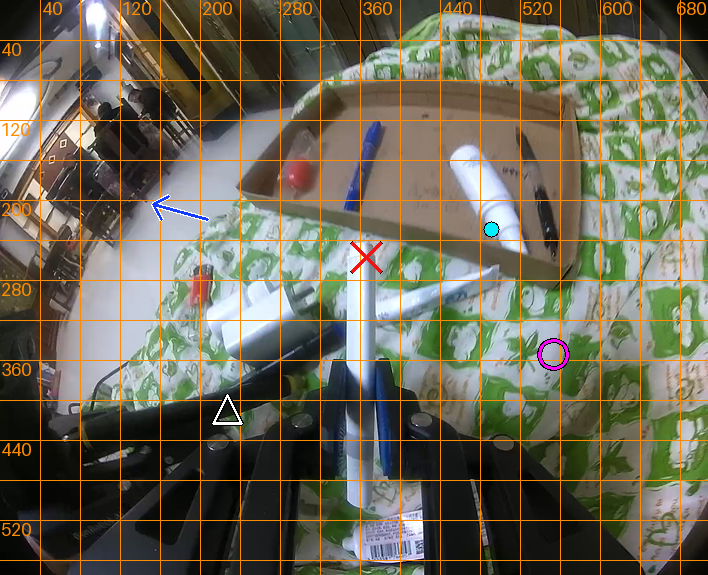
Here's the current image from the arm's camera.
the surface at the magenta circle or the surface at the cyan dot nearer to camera The surface at the magenta circle
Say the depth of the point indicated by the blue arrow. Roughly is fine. Around 1926 mm
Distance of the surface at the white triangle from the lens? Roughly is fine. Around 137 mm
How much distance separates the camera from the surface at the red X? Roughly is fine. Around 119 mm
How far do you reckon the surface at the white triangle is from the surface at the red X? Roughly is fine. Around 116 mm
